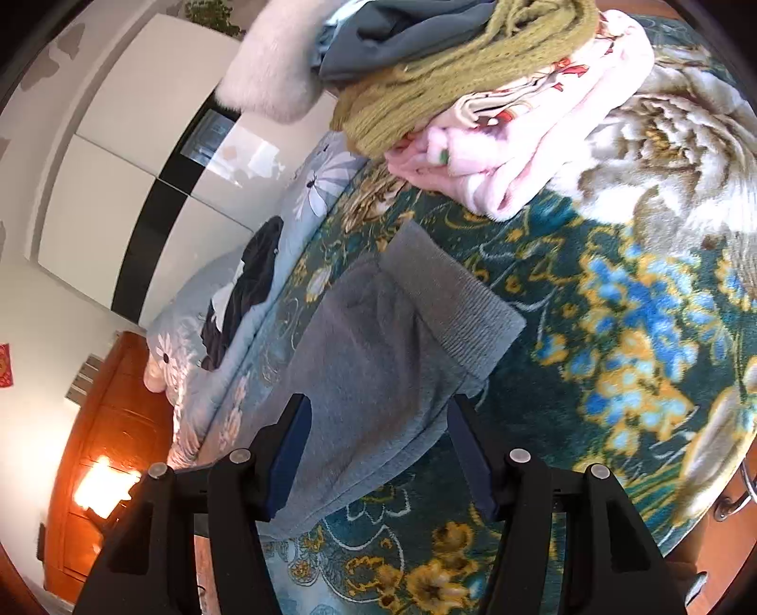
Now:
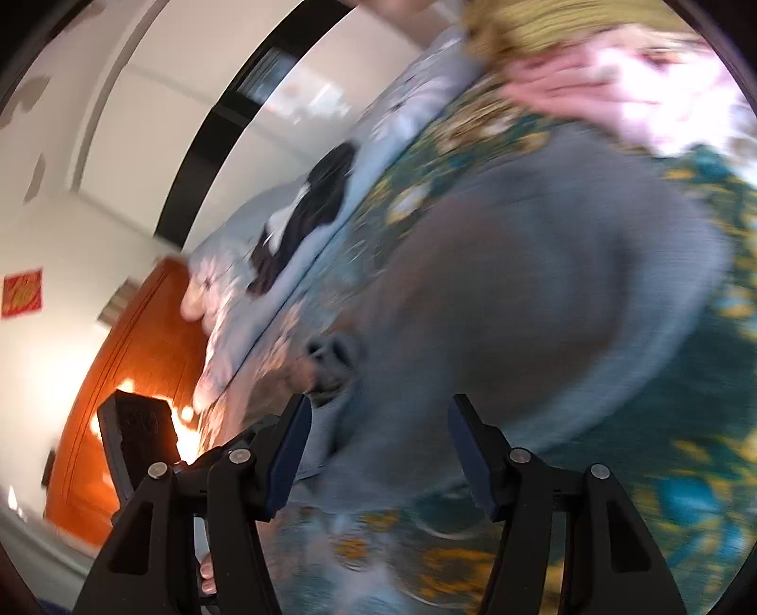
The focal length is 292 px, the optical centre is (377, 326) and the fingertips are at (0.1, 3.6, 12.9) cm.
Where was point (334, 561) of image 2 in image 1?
[293, 582]
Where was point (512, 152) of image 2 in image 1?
[390, 233]
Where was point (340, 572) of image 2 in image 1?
[298, 590]
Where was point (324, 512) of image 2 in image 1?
[281, 544]
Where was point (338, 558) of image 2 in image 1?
[295, 580]
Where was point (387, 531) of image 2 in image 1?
[319, 551]
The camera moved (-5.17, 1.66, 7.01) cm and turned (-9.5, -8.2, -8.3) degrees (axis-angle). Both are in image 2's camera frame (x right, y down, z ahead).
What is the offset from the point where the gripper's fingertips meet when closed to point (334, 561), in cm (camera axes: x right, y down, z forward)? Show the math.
In image 1: (293, 582)
Lens distortion: too large to triangulate
Depth: about 17.8 cm
Right of the camera: about -3.5 cm
Down from the camera: about 19.2 cm
From the fingertips = (right, down, depth) - fingertips = (-3.5, 19.2, 17.8) - (0.1, 3.6, 12.9) = (-3.6, 15.6, 4.9) cm
Between the fingers? no
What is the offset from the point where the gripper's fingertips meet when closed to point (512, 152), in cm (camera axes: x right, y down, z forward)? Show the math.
In image 1: (390, 233)
Lens distortion: too large to triangulate
Depth: about 21.6 cm
Right of the camera: about 12.7 cm
Down from the camera: about -16.4 cm
From the fingertips = (right, down, depth) - fingertips = (12.7, -16.4, 21.6) - (0.1, 3.6, 12.9) = (12.6, -20.0, 8.7) cm
Between the fingers? no
